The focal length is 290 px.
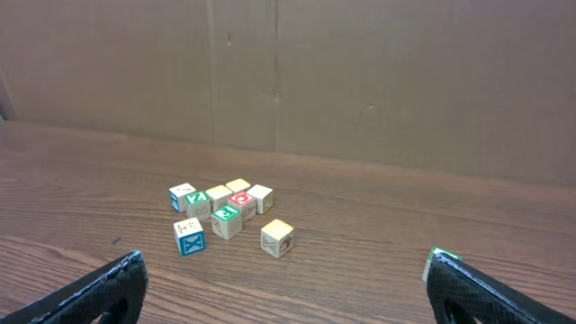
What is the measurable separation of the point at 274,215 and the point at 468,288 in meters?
0.369

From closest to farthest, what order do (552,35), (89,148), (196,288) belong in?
1. (196,288)
2. (552,35)
3. (89,148)

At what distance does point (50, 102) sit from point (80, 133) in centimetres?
15.3

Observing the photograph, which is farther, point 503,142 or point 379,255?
point 503,142

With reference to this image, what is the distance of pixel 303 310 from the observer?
0.955 feet

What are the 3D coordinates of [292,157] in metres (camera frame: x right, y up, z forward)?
(0.015, 0.006, 0.627)

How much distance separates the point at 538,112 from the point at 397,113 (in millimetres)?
231

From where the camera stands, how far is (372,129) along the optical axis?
0.583 metres

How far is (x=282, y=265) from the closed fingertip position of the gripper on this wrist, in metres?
0.267

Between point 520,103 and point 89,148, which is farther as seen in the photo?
point 89,148

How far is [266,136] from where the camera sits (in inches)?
25.49

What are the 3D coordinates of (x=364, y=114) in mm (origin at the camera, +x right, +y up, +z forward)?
(157, 91, 576)

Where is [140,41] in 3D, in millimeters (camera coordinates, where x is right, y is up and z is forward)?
(-318, 262, 637)

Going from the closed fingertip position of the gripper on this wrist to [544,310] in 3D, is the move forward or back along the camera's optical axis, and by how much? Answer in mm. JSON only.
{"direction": "back", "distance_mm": 35}

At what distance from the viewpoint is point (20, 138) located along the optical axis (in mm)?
702

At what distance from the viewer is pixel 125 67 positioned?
26.50 inches

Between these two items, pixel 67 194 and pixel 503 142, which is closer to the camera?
pixel 67 194

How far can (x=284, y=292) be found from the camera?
310mm

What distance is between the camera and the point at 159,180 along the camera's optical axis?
52.6 centimetres

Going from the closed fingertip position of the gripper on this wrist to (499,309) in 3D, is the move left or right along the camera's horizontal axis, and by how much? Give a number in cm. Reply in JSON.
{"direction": "right", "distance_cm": 4.8}

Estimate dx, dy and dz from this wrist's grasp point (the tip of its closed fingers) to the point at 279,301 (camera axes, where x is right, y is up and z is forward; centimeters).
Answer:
(-0.6, -11.0, 20.6)

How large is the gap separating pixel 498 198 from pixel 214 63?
0.589 meters

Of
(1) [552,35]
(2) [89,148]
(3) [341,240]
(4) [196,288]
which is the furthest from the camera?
(2) [89,148]

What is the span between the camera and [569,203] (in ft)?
1.583

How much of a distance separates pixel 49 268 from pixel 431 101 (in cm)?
62.2

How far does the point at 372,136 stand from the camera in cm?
58.9

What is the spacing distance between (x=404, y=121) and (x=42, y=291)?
58.9 centimetres
